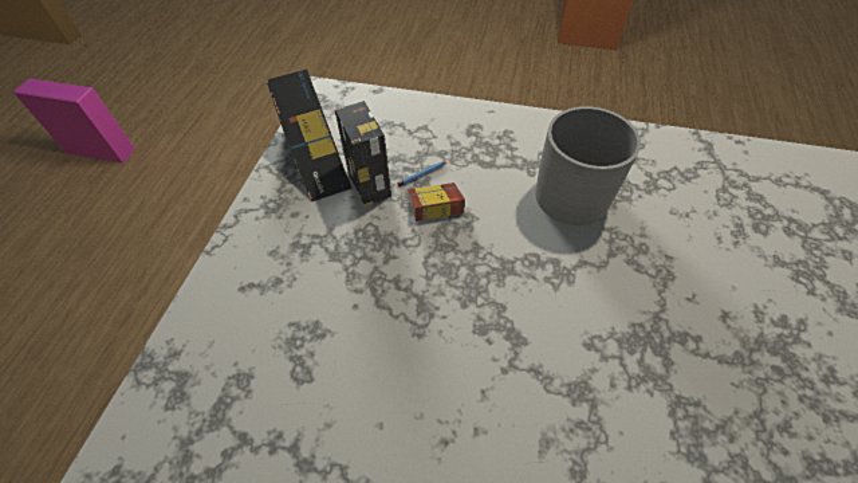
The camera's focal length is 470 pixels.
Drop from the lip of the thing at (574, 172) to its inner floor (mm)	107
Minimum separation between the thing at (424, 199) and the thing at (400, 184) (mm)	10
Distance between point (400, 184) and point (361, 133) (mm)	116
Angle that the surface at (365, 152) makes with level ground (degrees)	90
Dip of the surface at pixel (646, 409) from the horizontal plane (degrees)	0
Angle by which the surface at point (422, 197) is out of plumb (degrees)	64
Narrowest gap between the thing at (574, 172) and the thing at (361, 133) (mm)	198
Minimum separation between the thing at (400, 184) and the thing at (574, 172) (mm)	133
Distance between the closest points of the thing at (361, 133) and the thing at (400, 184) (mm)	15
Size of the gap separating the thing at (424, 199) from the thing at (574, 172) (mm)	102
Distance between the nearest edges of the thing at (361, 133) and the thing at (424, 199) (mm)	25
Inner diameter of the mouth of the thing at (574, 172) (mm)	102
